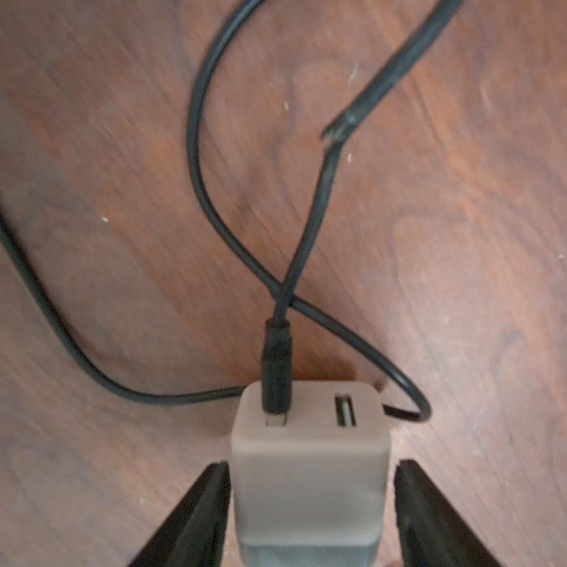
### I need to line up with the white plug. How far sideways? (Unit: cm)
Just about 0.2 cm to the left.

